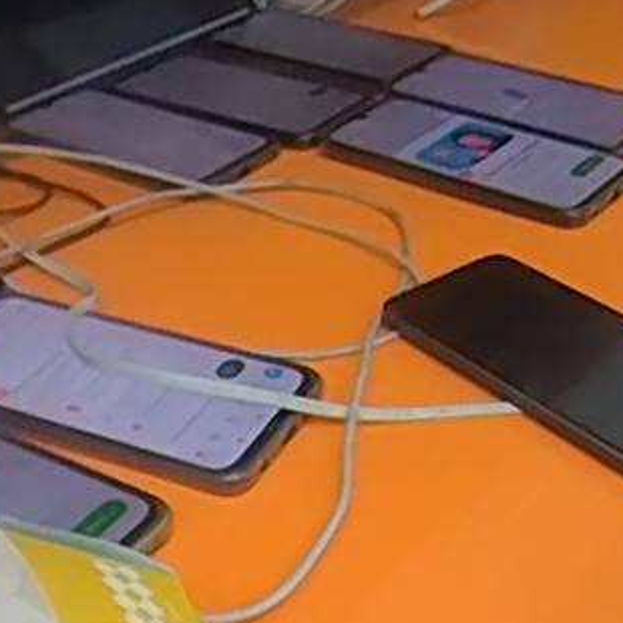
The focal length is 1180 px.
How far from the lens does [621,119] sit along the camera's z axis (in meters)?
0.718

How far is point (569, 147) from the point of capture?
68.2cm

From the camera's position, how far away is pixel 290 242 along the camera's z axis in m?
0.614

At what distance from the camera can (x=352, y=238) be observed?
0.604 m

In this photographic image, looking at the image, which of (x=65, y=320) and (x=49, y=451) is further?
(x=65, y=320)

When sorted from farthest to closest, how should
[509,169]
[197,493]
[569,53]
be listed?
[569,53] > [509,169] > [197,493]

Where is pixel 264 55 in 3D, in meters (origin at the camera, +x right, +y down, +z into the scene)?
(-0.032, -0.172, 0.817)

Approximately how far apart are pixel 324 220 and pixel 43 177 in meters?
0.171

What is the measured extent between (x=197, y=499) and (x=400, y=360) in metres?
0.128

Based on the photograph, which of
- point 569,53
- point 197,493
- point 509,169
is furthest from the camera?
point 569,53

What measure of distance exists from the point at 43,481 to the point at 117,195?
0.254 metres

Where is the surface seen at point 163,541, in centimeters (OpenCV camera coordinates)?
(-5.4, 8.3, 42.0)

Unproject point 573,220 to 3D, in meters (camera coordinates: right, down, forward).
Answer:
(0.134, -0.046, 0.608)

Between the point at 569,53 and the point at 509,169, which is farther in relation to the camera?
the point at 569,53

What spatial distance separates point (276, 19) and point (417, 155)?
24.5 cm

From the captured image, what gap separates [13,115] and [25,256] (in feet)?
0.592

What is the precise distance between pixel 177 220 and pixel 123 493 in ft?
0.775

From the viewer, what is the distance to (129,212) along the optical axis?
25.11 inches

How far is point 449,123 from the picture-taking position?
700 millimetres

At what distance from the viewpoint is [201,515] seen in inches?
17.04

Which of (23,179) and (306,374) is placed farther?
(23,179)

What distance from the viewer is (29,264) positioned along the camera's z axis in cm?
59.3

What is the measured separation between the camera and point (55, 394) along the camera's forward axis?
1.592 ft
